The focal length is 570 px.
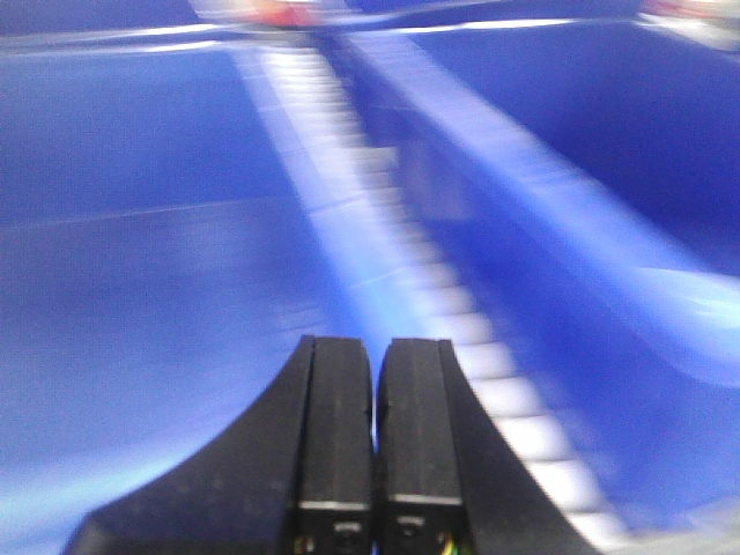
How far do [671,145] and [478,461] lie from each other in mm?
659

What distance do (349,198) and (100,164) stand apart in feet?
1.048

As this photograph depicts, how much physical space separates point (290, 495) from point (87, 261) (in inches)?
18.63

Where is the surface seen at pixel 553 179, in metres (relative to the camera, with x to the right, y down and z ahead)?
(0.110, -0.041, 0.322)

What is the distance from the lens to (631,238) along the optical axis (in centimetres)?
26.7

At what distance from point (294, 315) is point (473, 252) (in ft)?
0.495

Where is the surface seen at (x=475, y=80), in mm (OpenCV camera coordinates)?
(124, -179, 600)

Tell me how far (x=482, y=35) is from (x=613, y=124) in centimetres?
19.9

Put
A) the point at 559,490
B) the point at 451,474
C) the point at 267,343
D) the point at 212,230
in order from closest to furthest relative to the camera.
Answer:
the point at 451,474, the point at 559,490, the point at 267,343, the point at 212,230

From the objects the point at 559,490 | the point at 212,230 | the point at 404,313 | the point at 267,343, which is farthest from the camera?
the point at 212,230

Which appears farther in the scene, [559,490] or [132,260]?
[132,260]

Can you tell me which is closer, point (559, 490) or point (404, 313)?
point (404, 313)

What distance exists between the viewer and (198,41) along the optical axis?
481 mm

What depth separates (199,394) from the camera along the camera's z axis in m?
0.380

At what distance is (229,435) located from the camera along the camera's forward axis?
8.7 centimetres

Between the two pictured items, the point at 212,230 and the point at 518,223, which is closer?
the point at 518,223

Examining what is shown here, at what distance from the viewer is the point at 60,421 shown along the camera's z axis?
0.363m

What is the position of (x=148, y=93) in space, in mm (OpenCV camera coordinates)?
(-175, -134, 485)

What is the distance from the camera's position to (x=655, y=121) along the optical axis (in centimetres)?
64.9

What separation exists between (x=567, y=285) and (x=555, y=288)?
0.59 inches

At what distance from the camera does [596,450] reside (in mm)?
331

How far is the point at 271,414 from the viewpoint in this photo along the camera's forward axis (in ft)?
0.303

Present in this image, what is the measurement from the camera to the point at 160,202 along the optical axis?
21.98 inches
